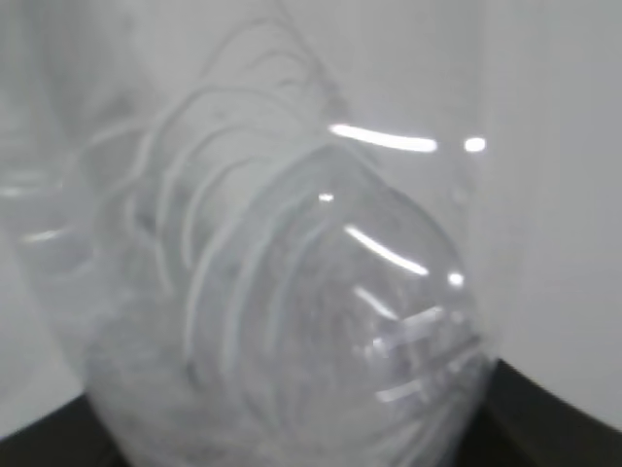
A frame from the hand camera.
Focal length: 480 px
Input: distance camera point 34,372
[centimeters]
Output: Point 34,372 sits about 26.3 cm away.
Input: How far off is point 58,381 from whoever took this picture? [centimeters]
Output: The depth is 27.1 cm.
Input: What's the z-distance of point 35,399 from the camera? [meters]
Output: 0.261 m or so.
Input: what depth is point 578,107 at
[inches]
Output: Roughly 11.1 in.
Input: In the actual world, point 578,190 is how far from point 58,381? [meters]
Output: Estimated: 0.315 m.
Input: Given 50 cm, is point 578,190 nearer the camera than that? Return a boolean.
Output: true
